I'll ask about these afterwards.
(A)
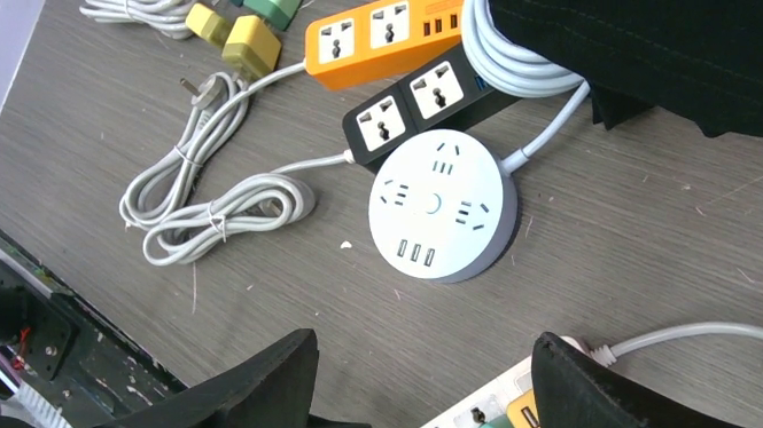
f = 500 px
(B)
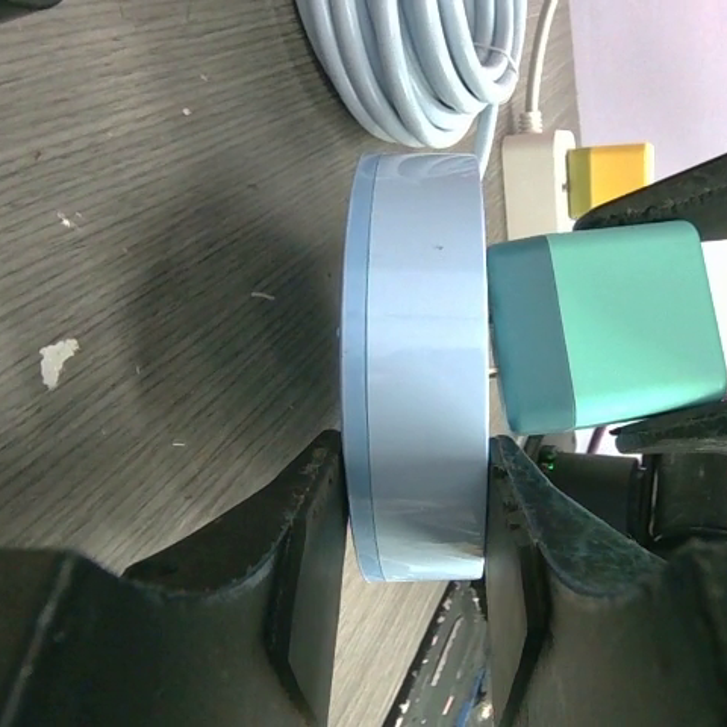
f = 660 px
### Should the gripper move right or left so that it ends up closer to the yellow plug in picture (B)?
right

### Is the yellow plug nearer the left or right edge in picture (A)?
left

